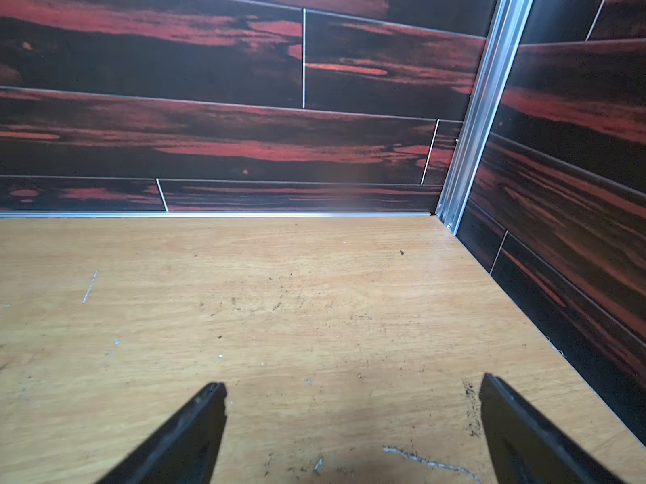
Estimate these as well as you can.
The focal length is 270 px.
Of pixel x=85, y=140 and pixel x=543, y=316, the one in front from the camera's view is pixel x=543, y=316.
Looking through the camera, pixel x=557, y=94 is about 31.4 cm away.
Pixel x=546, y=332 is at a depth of 32.6 cm.
